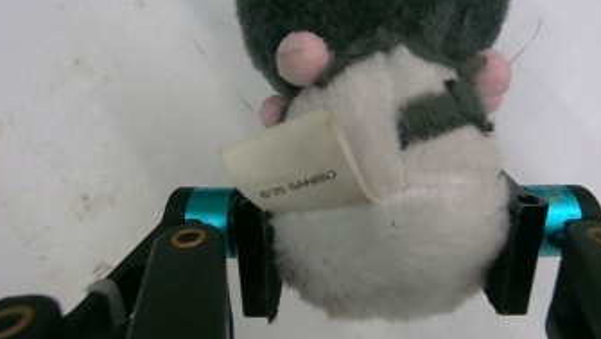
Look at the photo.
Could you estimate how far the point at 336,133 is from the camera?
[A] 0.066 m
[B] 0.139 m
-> [A]
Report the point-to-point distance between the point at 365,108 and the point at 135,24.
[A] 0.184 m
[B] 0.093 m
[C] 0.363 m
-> [A]
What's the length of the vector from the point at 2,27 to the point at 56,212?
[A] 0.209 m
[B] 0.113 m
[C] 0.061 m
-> [B]
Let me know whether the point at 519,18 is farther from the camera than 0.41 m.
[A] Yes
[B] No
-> [B]
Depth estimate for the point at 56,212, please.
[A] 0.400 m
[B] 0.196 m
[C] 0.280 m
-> [B]
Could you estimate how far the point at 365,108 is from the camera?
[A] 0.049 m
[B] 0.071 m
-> [B]
